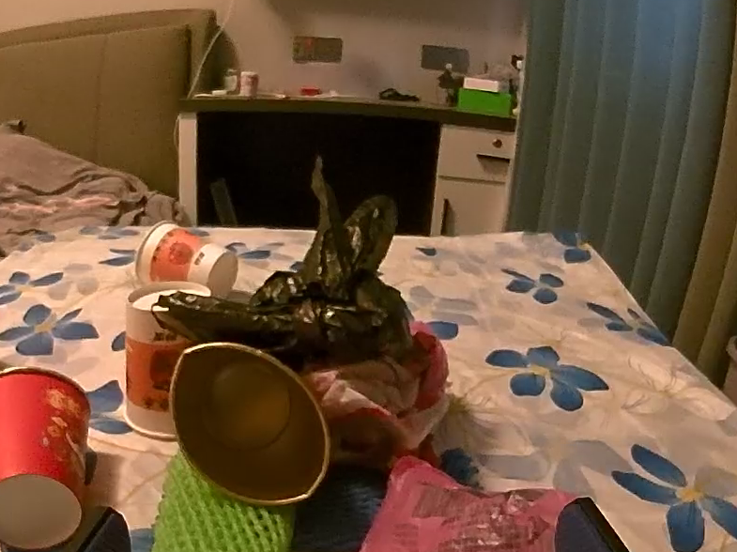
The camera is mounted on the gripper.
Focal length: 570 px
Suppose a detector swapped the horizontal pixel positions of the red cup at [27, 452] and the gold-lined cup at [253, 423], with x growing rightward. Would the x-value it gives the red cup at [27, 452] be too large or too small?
too large
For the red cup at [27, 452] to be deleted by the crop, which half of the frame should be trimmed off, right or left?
left
